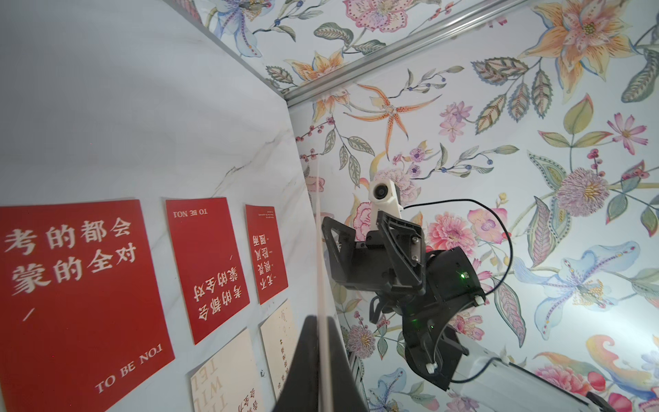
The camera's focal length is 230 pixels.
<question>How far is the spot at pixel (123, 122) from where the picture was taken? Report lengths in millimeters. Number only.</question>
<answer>224</answer>
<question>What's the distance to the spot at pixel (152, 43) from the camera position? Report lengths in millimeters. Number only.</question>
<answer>277</answer>
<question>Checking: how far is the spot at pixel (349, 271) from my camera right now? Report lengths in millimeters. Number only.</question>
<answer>282</answer>
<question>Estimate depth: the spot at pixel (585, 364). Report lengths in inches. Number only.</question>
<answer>21.0</answer>
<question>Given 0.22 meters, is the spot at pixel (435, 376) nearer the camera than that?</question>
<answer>No</answer>
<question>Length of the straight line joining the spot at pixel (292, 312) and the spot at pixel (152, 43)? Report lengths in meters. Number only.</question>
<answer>0.420</answer>
